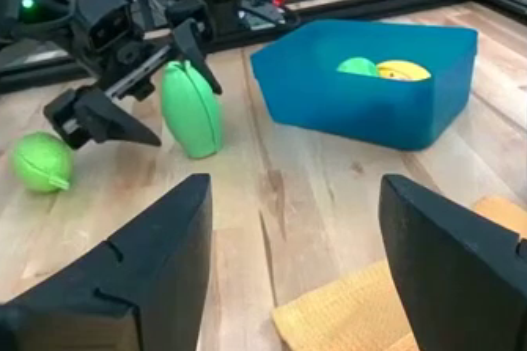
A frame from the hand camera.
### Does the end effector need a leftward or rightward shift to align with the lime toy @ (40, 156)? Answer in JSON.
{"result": "left"}

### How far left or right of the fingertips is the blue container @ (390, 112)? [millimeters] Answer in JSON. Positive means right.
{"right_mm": 94}

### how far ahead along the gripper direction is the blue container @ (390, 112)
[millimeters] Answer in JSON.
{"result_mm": 289}

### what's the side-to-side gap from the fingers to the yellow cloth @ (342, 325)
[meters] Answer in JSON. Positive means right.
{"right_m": 0.033}

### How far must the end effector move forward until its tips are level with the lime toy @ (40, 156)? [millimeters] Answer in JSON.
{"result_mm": 316}

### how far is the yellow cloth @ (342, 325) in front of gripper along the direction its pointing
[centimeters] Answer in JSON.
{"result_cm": 11.9}

